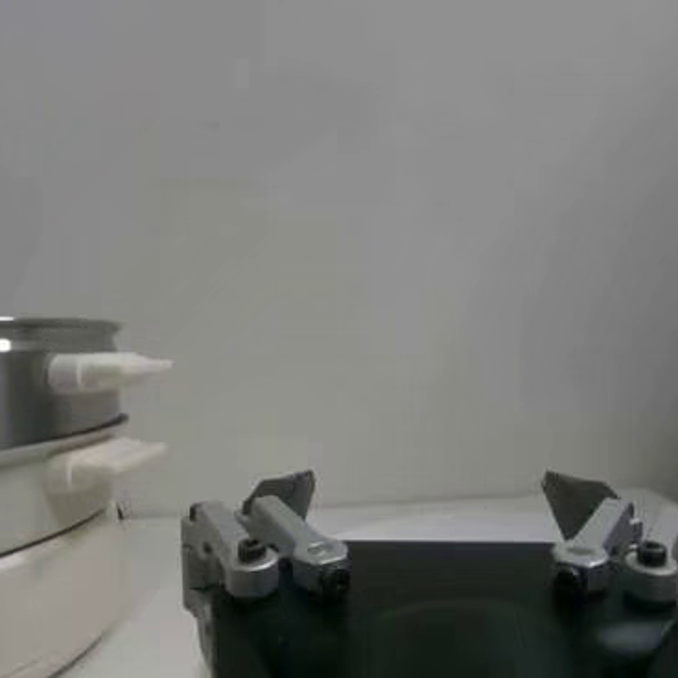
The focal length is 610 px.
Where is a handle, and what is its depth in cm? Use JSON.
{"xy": [87, 467], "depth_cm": 35.7}
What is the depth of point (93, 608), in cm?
38.9
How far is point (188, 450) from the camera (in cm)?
71.4
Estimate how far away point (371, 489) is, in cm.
72.8
